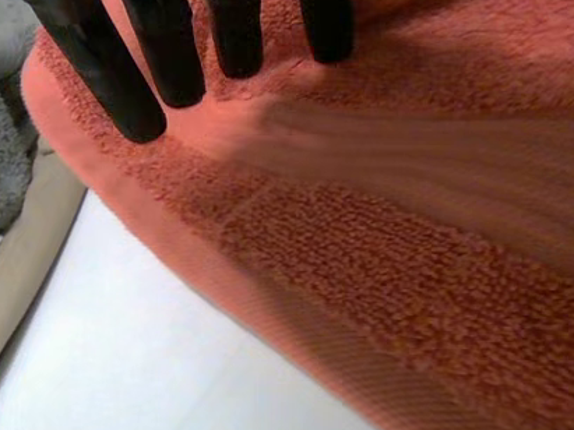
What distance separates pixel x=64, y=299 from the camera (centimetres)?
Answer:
approximately 22 cm
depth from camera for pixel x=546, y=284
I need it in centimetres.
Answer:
approximately 10 cm
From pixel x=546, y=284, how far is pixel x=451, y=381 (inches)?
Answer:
approximately 1 in
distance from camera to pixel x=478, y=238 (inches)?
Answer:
approximately 5 in
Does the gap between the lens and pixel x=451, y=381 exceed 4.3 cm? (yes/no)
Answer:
yes
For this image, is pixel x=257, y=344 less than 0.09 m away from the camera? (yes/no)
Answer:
no
